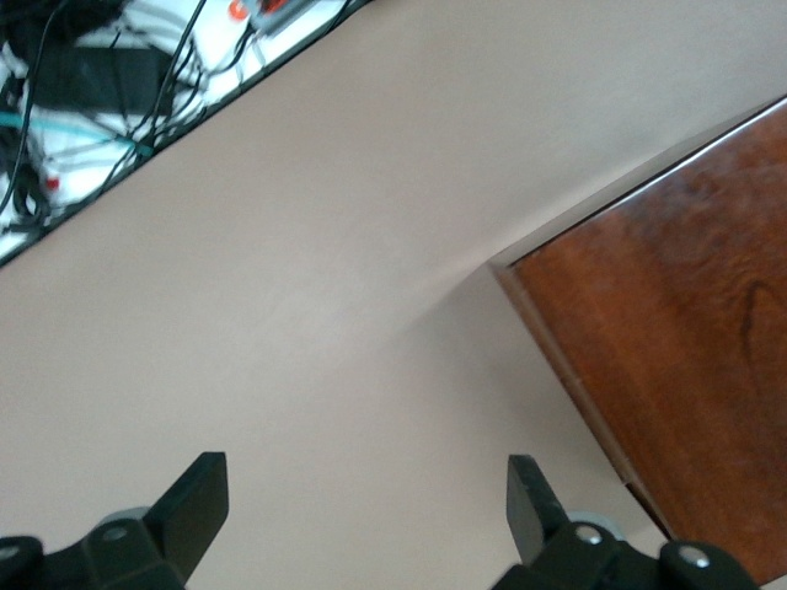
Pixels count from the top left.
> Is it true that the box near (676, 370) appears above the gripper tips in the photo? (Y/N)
Y
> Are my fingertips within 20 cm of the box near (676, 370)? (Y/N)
N
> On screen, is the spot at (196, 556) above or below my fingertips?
below
